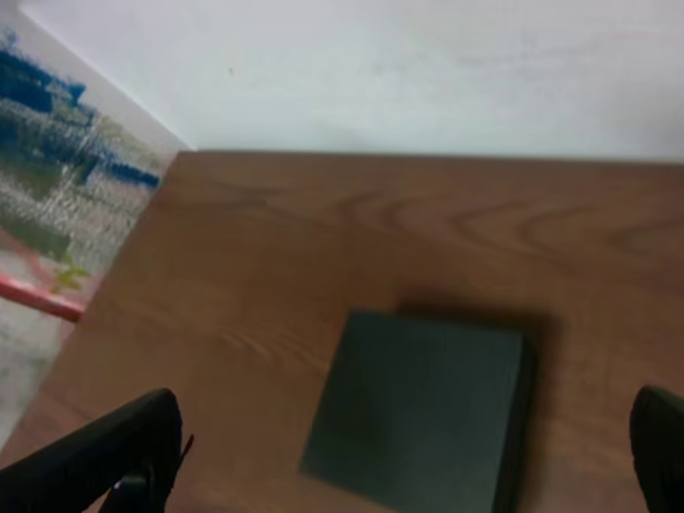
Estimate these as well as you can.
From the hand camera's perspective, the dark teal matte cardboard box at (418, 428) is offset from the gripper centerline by 10.3 in down.
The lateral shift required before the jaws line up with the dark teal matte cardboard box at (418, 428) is 0.6 in to the right.
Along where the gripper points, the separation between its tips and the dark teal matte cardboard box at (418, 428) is 10.2 in.
